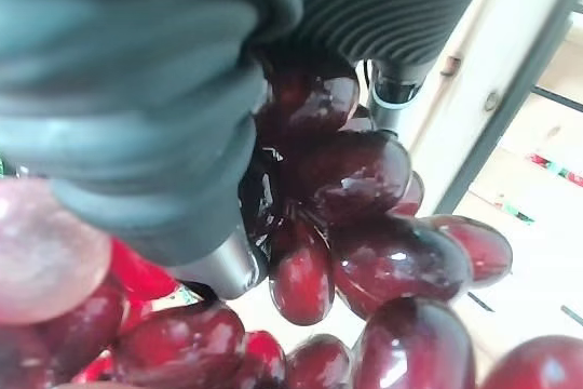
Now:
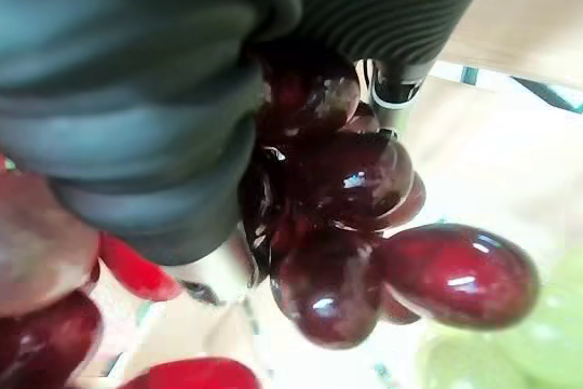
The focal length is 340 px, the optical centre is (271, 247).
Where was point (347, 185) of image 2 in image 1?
moved
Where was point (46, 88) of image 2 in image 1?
on the gripper
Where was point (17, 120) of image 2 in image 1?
on the gripper
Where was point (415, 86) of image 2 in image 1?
on the gripper
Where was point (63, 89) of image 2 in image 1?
on the gripper
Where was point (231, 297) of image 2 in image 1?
on the gripper
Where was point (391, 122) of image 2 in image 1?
on the gripper
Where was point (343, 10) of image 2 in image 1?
on the gripper
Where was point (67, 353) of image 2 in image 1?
on the gripper
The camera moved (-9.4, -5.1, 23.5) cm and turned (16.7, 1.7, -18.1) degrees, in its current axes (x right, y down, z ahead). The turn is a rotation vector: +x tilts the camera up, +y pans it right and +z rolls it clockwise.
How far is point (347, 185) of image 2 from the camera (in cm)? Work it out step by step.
Match in image 1: it moved, so can't triangulate
Depth by eye ≈ 8.0 cm
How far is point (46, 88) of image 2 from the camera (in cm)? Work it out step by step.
Match in image 1: it moves with the camera, so can't triangulate
Depth by eye ≈ 3.9 cm
